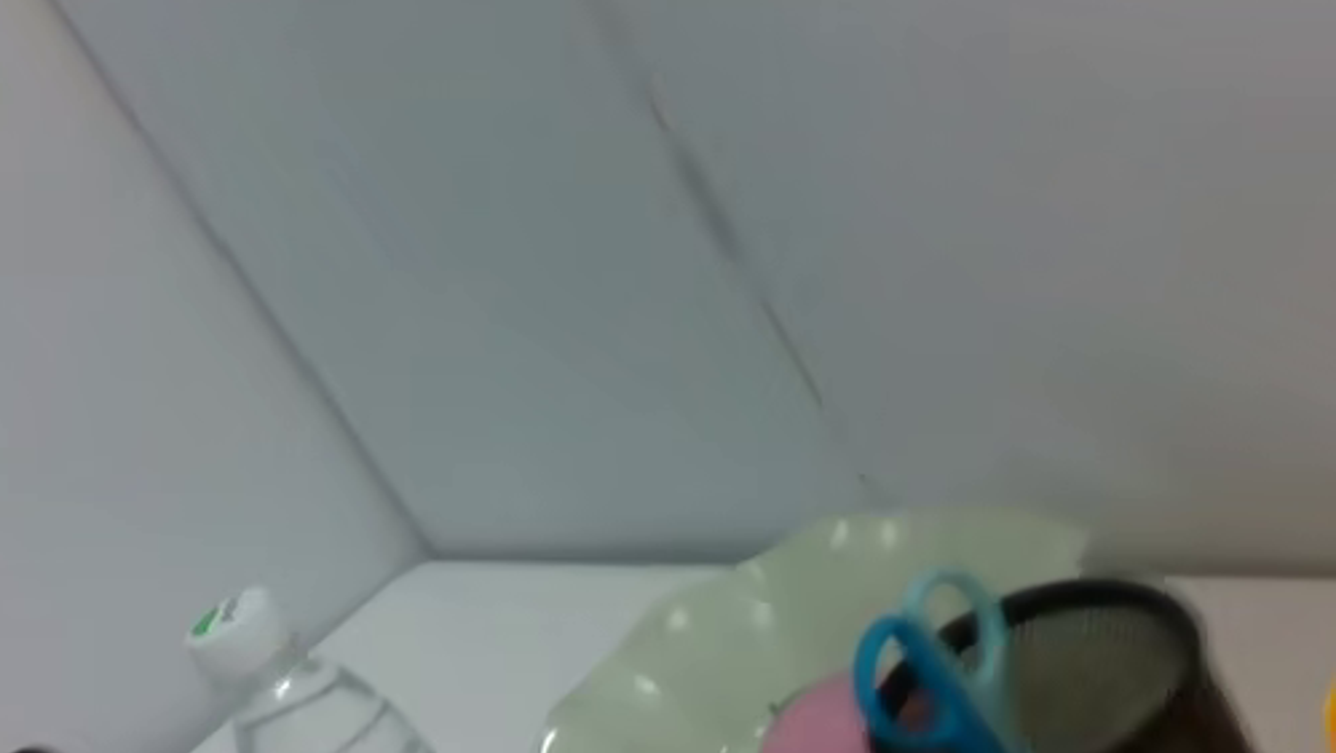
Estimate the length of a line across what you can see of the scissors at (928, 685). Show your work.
Physical size ≈ 3.9 cm
Edge pixels: (859, 698), (1009, 670)
Size in the image = sqrt((1009 - 859)^2 + (698 - 670)^2) = 153 px
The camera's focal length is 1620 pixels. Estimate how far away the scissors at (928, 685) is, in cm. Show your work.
Depth = focal length * physical size / size in the image = 1620 * 3.9 / 153 = 41.3 cm
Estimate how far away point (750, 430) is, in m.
0.732
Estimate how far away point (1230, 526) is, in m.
0.564
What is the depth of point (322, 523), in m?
1.029
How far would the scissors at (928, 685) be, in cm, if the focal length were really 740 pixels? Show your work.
Depth = focal length * physical size / size in the image = 740 * 3.9 / 153 = 18.9 cm
